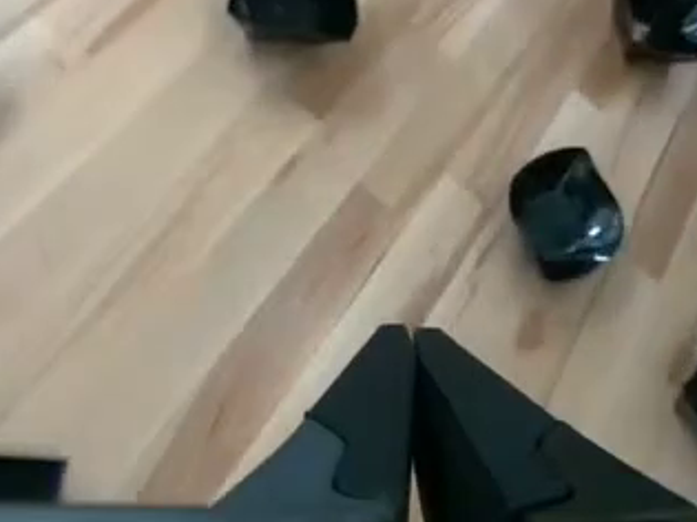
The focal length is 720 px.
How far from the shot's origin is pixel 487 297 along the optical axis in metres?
0.476

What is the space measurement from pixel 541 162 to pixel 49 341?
0.339 meters

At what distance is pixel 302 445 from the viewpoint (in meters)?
0.068

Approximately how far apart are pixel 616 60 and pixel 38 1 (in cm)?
44.5

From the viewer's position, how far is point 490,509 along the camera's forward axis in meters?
0.068

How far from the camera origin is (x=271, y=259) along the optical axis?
43.8 centimetres

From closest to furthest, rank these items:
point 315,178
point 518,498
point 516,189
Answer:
point 518,498, point 315,178, point 516,189

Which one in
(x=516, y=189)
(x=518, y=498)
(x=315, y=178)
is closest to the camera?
(x=518, y=498)

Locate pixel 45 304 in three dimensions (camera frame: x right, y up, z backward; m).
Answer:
(-0.164, -0.023, -0.389)

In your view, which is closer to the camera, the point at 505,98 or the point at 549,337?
the point at 549,337

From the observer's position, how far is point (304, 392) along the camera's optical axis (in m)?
0.417

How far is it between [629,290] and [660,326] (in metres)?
0.033

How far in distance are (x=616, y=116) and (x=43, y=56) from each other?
1.393ft

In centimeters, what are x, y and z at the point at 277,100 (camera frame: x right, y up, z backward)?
(-4.7, 10.7, -47.7)

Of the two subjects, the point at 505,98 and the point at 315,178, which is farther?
the point at 505,98

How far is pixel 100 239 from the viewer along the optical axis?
1.346 ft

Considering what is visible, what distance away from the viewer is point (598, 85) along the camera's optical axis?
0.576m

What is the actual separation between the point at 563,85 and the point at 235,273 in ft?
1.020

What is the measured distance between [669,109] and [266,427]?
0.428 metres

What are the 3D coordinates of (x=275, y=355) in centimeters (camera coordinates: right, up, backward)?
(-4.2, -5.4, -42.0)

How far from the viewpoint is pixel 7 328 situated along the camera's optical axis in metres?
0.379

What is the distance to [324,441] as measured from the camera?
0.068 meters

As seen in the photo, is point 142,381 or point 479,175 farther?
point 479,175
